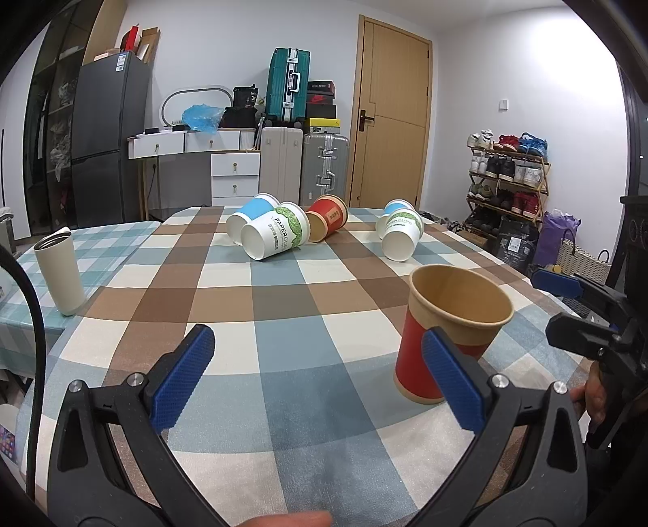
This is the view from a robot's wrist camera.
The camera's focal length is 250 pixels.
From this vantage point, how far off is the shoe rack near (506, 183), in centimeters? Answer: 139.1 cm
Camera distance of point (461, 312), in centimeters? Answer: 16.9 cm
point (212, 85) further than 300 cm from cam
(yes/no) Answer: No
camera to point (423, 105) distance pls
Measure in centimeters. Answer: 231.0 cm
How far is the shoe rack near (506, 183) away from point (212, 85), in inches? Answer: 98.7 in
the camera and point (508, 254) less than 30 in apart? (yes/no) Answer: No
